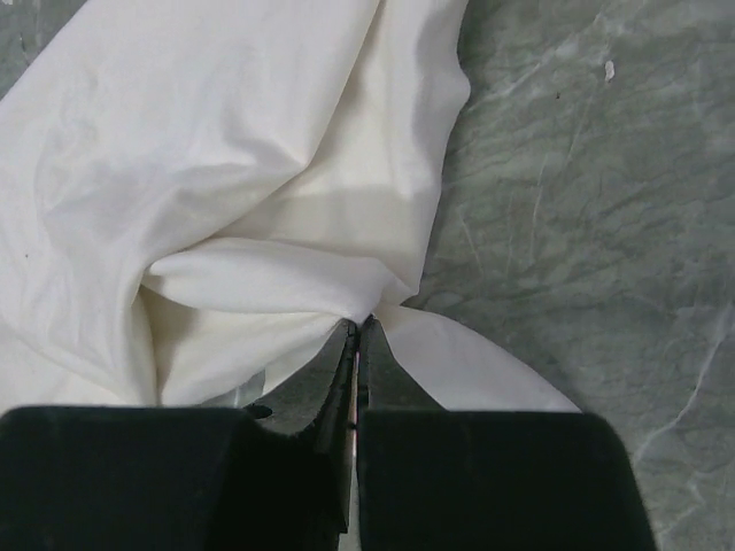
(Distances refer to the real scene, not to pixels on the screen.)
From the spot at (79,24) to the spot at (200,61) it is 0.094 m.
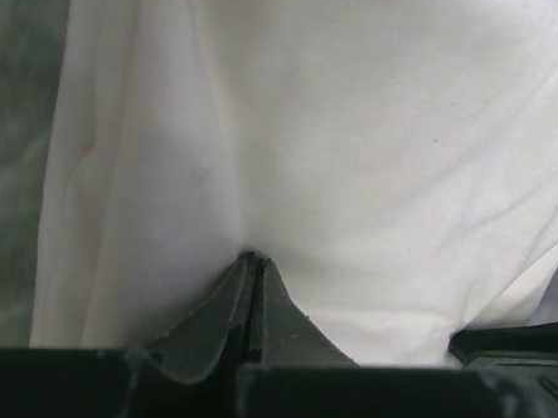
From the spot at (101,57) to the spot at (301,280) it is 0.094 m.
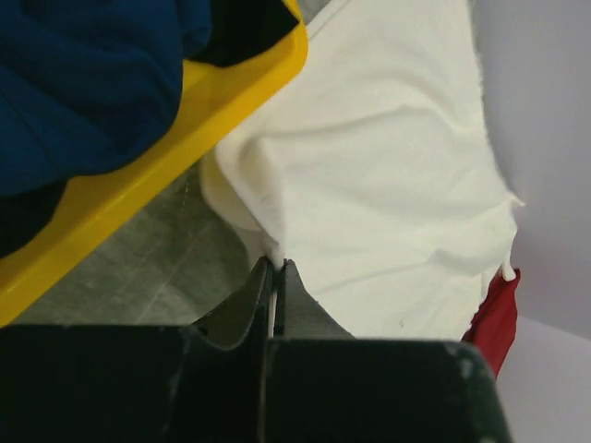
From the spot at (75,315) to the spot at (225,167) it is 0.124 m.
